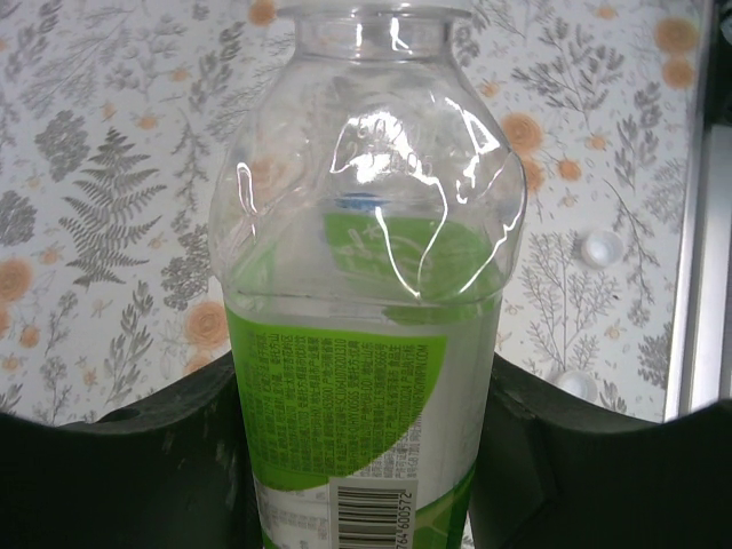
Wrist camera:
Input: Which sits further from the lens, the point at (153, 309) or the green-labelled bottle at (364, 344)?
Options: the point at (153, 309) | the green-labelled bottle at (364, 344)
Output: the point at (153, 309)
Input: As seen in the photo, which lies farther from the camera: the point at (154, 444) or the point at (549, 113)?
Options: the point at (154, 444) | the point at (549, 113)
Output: the point at (549, 113)
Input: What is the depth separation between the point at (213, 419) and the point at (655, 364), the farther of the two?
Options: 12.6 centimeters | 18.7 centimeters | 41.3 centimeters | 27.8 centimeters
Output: 27.8 centimeters
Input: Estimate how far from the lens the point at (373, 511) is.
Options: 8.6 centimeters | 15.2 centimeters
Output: 8.6 centimeters
